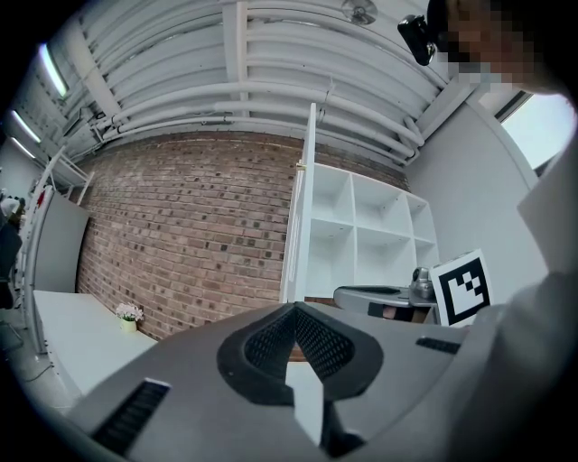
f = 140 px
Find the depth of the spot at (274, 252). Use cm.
80.7

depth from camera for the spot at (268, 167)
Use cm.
98.5

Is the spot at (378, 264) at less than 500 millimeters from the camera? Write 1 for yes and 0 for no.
0

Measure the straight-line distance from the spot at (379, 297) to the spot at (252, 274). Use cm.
71.9

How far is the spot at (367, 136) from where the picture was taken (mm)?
933

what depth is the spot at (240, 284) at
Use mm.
729

